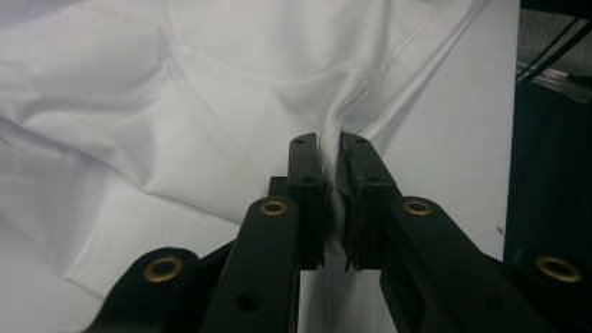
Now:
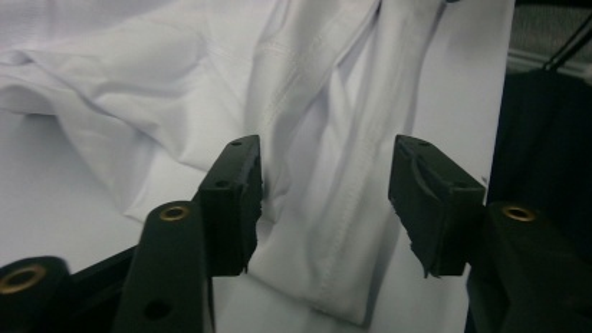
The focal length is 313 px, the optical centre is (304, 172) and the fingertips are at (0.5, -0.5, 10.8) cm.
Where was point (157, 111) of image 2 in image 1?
[110, 130]
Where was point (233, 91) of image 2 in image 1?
[205, 99]
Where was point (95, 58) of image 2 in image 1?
[21, 65]
